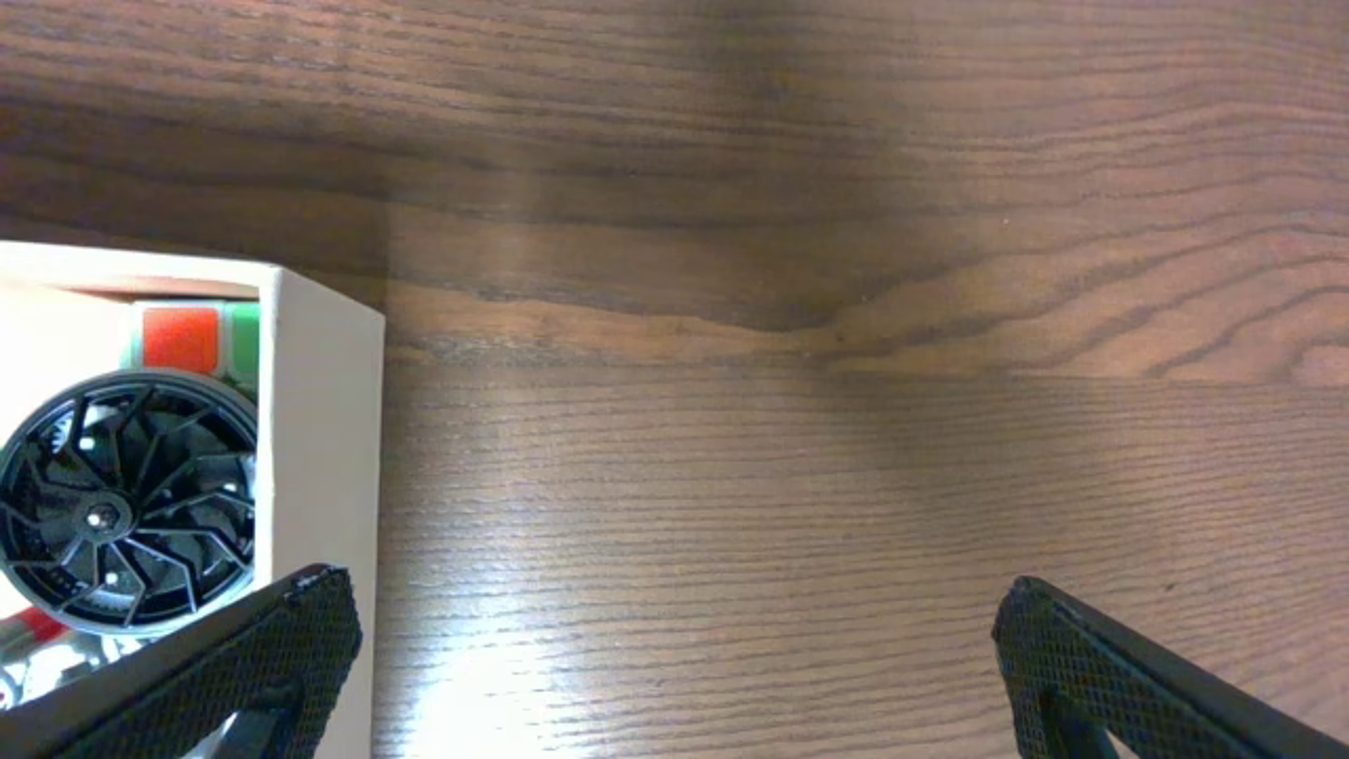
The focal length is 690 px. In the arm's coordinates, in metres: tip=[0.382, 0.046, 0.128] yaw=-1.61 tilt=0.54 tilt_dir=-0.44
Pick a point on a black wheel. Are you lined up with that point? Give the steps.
Black wheel: at (129, 460)
Going straight down, the gripper lands at: (576, 506)
Gap right in the picture ≈ -0.093 m
Gap up in the picture ≈ 0.020 m
Picture right, in the arm's axes = (cos(yaw), sin(yaw)) = (cos(-1.61), sin(-1.61)) = (-0.039, -0.999)
Picture up, in the arm's axes = (-sin(yaw), cos(yaw)) = (0.999, -0.039)
Move = gap right × picture right + gap up × picture up = -0.093 × (-0.039, -0.999) + 0.020 × (0.999, -0.039) = (0.024, 0.092) m
Goal = tip + move = (0.382, 0.046) + (0.024, 0.092) = (0.406, 0.138) m
Distance to move = √(0.024² + 0.092²) = 0.095 m
Lined up (within 0.02 m)? 0.095 ≥ 0.02, so no
